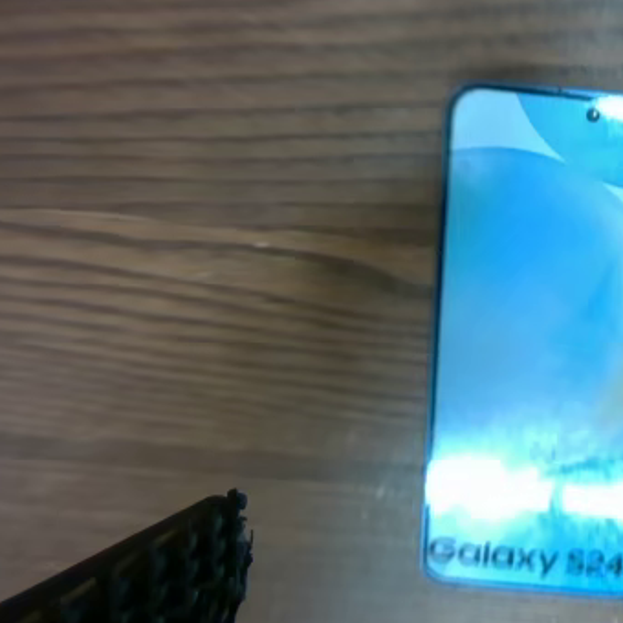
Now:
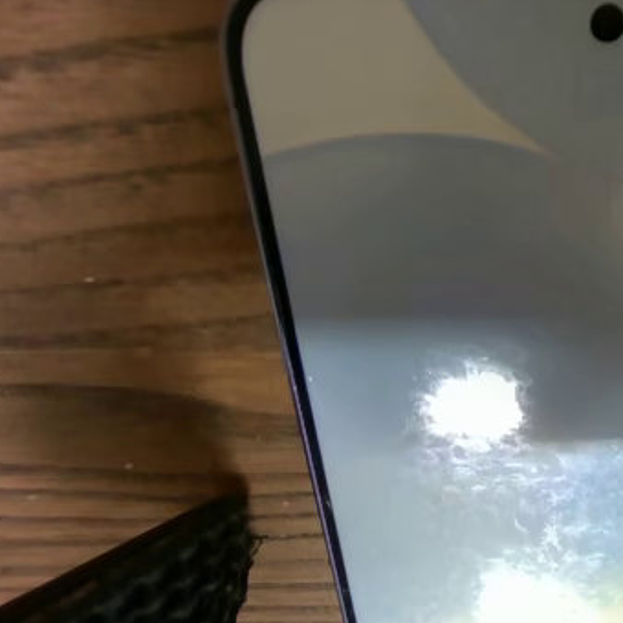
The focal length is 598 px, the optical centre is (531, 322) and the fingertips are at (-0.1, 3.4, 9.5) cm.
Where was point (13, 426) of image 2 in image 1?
[289, 274]
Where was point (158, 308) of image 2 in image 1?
[379, 220]
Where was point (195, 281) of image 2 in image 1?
[400, 208]
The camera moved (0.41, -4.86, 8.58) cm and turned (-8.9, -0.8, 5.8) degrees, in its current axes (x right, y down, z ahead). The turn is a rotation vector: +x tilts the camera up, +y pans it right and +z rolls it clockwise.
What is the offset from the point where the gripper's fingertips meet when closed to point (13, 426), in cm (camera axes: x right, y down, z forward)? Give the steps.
In image 1: (289, 274)
Lens distortion: small
Corrected for the turn = (289, 274) rotated by (8.9, 0.8, -5.8) degrees = (285, 204)
Disparity in x = 285 - 13 = 272 px
Pixels from centre = 285 - 531 = -246 px
Depth = (focal length × move right - pixels from centre × move ahead) / disparity = (598 × 0.41 - (-246) × 8.58) / 272 = (245.18 - (-2110.68)) / 272 = 2355.86 / 272 = 8.7 cm
Right of the camera = (x - centre x) × depth / focal length = (13 - 531) × 8.7 / 598 = -7.5 cm
Down from the camera = (y - centre y) × depth / focal length = (426 - 322) × 8.7 / 598 = 1.5 cm
From the fingertips = (right, down, depth) - fingertips = (-7.5, 1.5, 8.7) - (-0.1, 3.4, 9.5) = (-7.4, -1.9, -0.8) cm
If I closed now, would that point be between the fingertips? no
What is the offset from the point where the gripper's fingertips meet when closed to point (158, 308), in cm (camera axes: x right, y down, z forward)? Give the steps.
In image 1: (379, 220)
Lens distortion: small
Corrected for the turn = (379, 220) rotated by (8.9, 0.8, -5.8) degrees = (368, 138)
Disparity in x = 368 - 158 = 210 px
Pixels from centre = 368 - 531 = -163 px
Depth = (focal length × move right - pixels from centre × move ahead) / disparity = (598 × 0.41 - (-163) × 8.58) / 210 = (245.18 - (-1398.54)) / 210 = 1643.72 / 210 = 7.8 cm
Right of the camera = (x - centre x) × depth / focal length = (158 - 531) × 7.8 / 598 = -4.9 cm
Down from the camera = (y - centre y) × depth / focal length = (308 - 322) × 7.8 / 598 = -0.2 cm
From the fingertips = (right, down, depth) - fingertips = (-4.9, -0.2, 7.8) - (-0.1, 3.4, 9.5) = (-4.8, -3.6, -1.7) cm
If I closed now, would that point be between the fingertips? no
